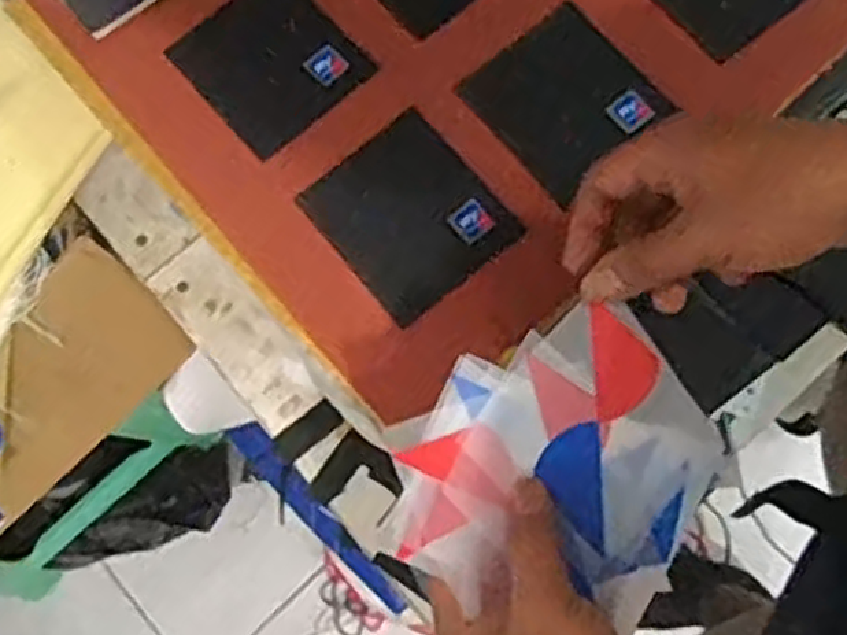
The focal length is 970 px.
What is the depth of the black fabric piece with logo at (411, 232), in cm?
54.9
